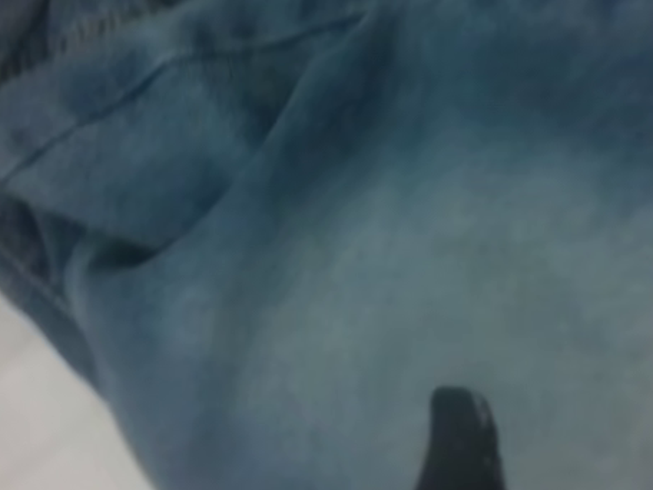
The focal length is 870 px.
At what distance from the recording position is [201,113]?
263mm

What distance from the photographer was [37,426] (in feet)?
1.30

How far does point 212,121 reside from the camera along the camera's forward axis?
0.26 metres

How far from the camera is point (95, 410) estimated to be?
1.235 ft

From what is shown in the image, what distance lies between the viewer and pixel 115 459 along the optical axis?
36.6cm

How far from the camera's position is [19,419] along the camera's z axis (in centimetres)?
40.4

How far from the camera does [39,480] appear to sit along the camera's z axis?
38.9cm

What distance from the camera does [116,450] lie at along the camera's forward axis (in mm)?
366
